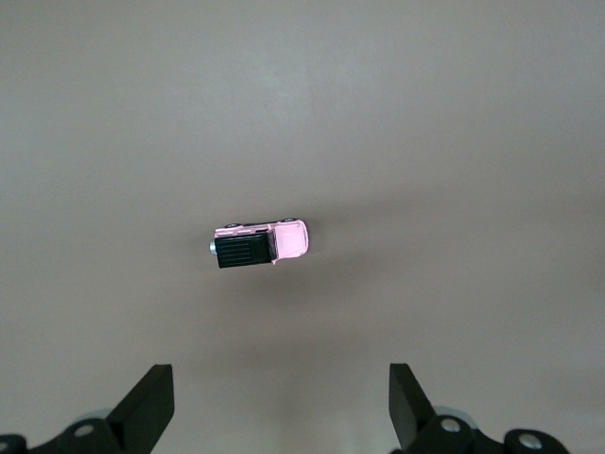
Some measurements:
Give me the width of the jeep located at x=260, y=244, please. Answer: roughly 5.3 cm
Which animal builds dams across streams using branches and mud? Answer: Beavers build dams across streams using branches and mud.
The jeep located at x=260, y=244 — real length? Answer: roughly 13.4 cm
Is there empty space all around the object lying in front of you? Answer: Yes, there is.
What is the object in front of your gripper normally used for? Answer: Playing with or displaying as a model.
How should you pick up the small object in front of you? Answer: Grip it gently across its narrow sides.
